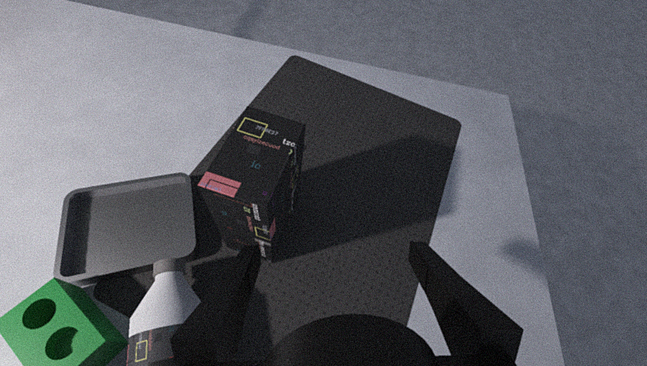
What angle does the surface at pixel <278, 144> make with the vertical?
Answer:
90°
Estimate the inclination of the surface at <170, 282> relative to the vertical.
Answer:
54°
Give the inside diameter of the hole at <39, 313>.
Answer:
26 mm
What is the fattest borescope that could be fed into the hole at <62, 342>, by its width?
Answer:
26 mm
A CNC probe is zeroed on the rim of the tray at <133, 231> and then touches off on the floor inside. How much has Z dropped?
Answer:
16 mm
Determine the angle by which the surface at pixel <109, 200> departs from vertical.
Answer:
90°
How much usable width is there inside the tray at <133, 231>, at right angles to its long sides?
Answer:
100 mm
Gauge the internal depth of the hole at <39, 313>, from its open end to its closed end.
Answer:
35 mm
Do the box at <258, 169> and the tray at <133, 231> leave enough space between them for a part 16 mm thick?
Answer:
yes
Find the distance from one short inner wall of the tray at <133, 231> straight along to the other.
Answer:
127 mm
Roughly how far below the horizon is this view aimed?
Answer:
59°
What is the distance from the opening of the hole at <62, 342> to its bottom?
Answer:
13 mm
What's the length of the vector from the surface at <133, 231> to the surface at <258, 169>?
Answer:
212 mm
